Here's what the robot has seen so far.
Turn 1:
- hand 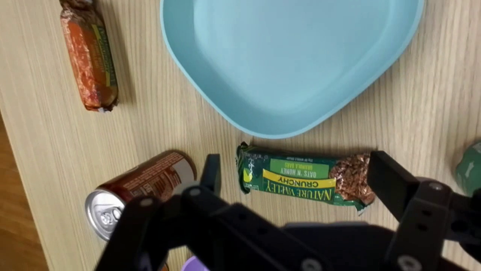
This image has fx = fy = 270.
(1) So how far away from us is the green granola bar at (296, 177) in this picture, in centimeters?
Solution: Estimated at 25.0 cm.
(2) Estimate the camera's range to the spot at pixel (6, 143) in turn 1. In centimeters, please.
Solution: Close to 167.9 cm.
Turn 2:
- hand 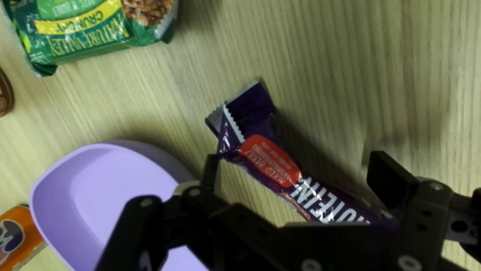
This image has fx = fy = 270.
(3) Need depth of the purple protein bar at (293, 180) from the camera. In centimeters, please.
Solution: About 15.2 cm from the camera.
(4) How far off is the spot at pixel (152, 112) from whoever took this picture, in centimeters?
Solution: Roughly 20.1 cm from the viewpoint.
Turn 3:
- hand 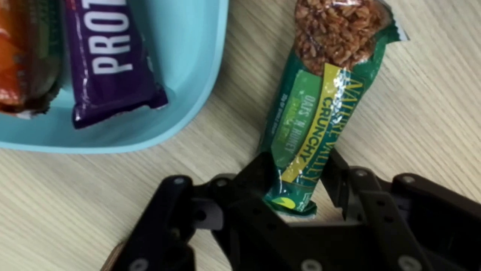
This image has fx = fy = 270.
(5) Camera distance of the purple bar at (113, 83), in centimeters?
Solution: Maybe 13.0 cm.
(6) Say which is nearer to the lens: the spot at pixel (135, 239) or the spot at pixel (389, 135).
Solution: The spot at pixel (135, 239), I think.
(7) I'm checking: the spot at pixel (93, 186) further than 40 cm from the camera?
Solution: No.
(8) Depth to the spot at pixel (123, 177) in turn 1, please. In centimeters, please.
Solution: That's 25.2 cm.
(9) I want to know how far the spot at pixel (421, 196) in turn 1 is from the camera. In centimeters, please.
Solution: It's 10.1 cm away.
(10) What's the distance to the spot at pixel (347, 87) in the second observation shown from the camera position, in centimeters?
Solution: Depth: 15.4 cm.
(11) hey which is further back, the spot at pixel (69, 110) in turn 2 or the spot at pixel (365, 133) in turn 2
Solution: That's the spot at pixel (69, 110) in turn 2.
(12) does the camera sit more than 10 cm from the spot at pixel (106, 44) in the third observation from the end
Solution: Yes.
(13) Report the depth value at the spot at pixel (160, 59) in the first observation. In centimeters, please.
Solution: It's roughly 29.8 cm from the lens.
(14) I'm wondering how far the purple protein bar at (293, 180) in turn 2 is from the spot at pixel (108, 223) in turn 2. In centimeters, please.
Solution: That's roughly 21.0 cm.
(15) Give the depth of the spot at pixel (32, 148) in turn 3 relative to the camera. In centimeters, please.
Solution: Roughly 14.6 cm.
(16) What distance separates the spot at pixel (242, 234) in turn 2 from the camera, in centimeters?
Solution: It's 8.2 cm away.
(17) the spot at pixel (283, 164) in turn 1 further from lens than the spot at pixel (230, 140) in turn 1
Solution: No.
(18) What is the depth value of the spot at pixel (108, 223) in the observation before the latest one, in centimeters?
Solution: 27.1 cm from the camera.
